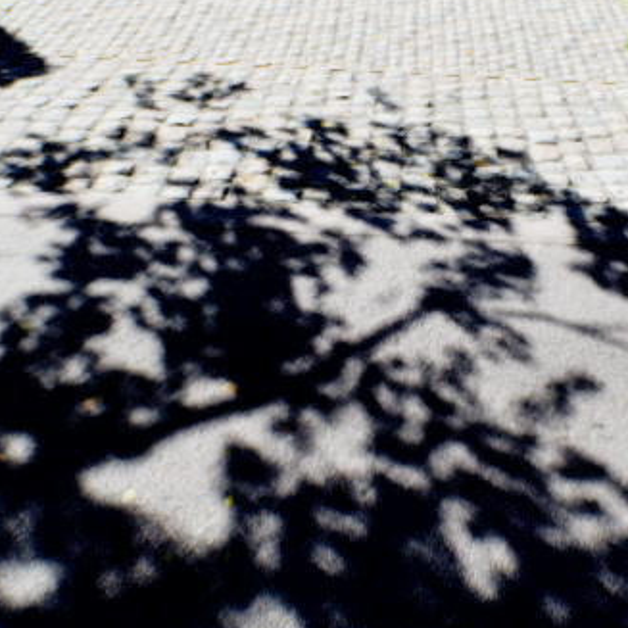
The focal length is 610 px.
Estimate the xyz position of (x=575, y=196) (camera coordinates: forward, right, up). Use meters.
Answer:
(5.96, 2.73, 1.22)

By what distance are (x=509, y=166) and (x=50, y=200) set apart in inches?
185

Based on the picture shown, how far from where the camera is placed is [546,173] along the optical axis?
20.5 ft

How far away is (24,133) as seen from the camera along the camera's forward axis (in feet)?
23.7

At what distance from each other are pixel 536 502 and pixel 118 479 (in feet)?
8.65

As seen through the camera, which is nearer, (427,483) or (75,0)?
(427,483)

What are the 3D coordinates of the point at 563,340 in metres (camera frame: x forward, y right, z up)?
(4.73, 2.00, -0.21)

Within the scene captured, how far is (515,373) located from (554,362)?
13.1 inches

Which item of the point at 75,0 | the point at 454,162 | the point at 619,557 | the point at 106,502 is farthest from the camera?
the point at 75,0

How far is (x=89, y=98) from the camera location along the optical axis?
775cm

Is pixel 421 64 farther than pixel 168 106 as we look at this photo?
Yes

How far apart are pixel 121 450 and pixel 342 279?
6.88 ft

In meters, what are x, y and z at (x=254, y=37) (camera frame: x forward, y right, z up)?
(8.92, -0.87, 4.16)

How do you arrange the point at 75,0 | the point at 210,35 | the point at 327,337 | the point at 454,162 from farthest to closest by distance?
the point at 75,0, the point at 210,35, the point at 454,162, the point at 327,337

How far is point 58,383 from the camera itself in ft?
16.0

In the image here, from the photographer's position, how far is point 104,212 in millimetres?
6206

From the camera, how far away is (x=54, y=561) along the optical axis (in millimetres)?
4015

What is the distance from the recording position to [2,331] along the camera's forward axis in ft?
17.2

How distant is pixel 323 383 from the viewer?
4.67 m

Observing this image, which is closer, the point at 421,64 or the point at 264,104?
the point at 264,104

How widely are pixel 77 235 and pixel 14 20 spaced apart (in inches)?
221

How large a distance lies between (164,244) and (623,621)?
178 inches

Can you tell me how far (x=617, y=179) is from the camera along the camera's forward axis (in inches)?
241
